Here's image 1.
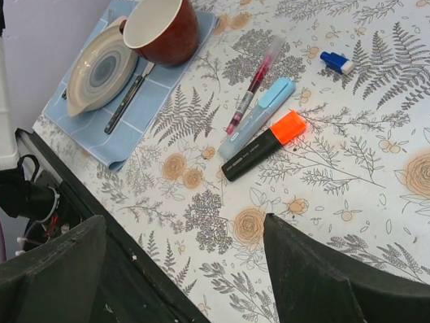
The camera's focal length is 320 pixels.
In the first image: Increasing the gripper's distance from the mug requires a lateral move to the right.
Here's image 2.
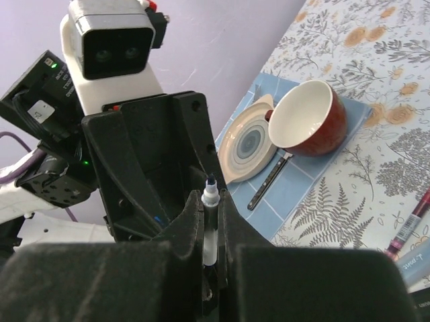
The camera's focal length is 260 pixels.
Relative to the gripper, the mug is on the right.
